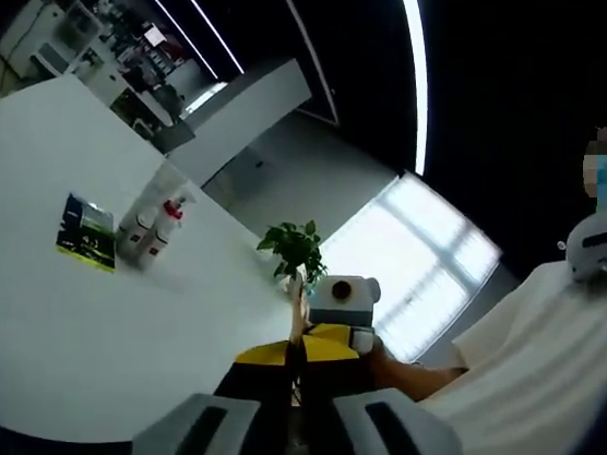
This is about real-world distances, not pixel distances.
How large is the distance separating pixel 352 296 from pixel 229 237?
95.3 cm

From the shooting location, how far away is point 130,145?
67.5 cm

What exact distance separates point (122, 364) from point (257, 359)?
0.248 m

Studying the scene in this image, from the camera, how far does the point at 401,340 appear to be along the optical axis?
2.077 metres

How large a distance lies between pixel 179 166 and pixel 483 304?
13.046 ft

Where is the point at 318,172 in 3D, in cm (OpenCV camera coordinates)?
(21.5, -78.7, 326.1)

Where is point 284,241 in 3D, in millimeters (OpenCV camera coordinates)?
(-94, 70, 1137)

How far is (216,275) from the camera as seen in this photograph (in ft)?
2.145

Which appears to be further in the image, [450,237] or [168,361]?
[450,237]

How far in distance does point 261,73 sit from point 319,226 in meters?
2.185

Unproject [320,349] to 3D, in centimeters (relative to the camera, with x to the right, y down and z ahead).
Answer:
(0.8, 5.4, 9.2)

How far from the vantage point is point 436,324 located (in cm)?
201.9

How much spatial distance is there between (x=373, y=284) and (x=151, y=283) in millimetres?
383

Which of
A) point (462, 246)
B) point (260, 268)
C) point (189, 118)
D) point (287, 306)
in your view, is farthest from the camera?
point (189, 118)

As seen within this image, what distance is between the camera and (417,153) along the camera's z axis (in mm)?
2182

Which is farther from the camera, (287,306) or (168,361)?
(287,306)

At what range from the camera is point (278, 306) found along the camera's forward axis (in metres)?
0.951

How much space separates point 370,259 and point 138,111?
3179mm

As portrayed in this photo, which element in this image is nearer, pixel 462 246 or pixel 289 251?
pixel 289 251

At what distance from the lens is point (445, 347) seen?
1.839 metres

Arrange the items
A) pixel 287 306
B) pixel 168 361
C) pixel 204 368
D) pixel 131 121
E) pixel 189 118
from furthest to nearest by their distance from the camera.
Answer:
pixel 189 118 > pixel 131 121 > pixel 287 306 > pixel 204 368 > pixel 168 361

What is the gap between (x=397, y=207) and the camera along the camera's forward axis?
2729 millimetres

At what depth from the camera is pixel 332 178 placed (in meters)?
3.154
